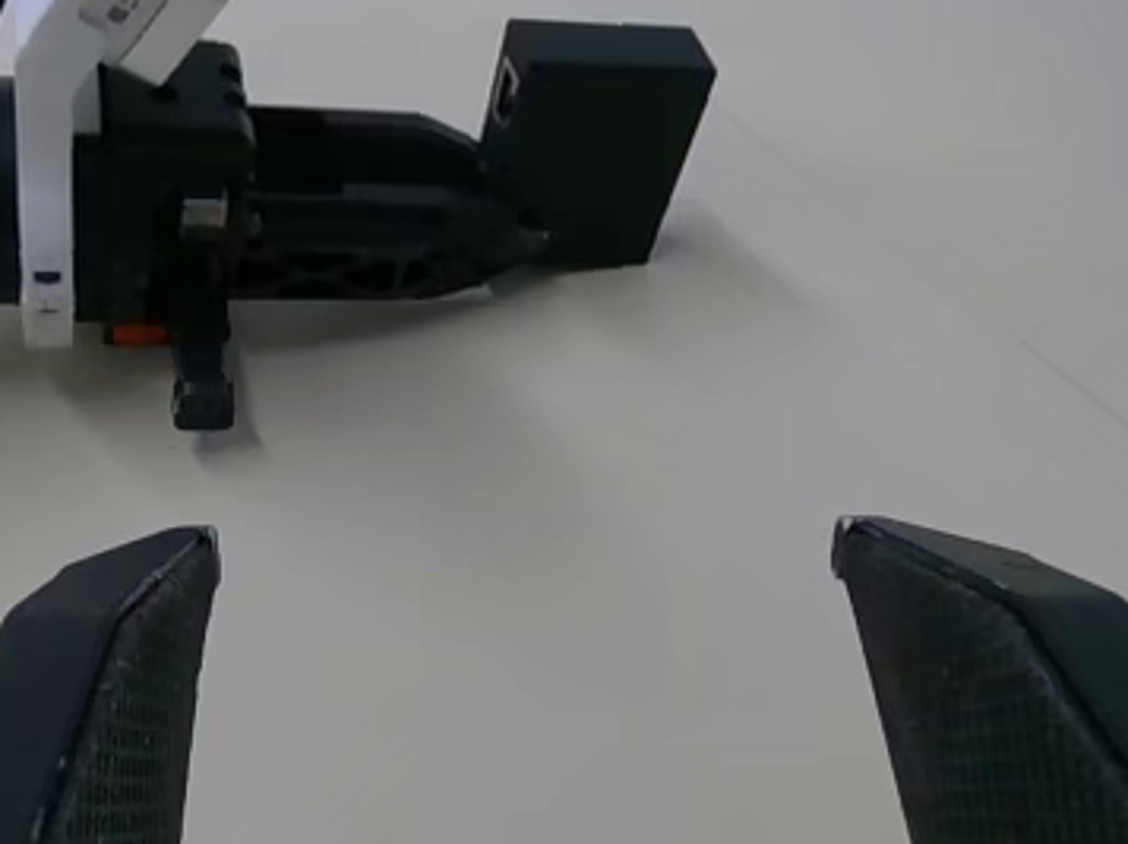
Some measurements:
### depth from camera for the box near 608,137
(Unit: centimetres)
Maybe 28.1cm.

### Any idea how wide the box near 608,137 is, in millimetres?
My estimate is 47mm.

